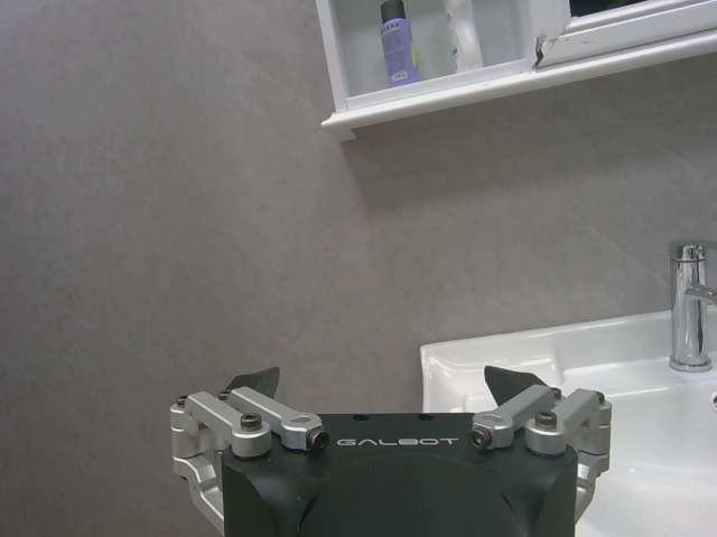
What depth would a depth sensor at the camera report for the surface at [446, 291]? [millimeters] A rough figure will do. Number only. -> 738
Tell me the distance between the camera and the surface at [601, 116]. [millimeters] A rough figure will do. Number only. -> 663
Estimate how far from the lens the surface at [657, 395] is. [millimeters] A rough figure will do. Number only. -> 601
What's the camera depth reading for the surface at [273, 114]? [millimeters] A rough figure will do. Number only. -> 729
Camera distance of the surface at [525, 232]? [millimeters] A rough figure will do. Number only. -> 705
Identify whichever of the surface at [589, 47] and the surface at [161, 244] lies farther from the camera. -> surface at [161, 244]
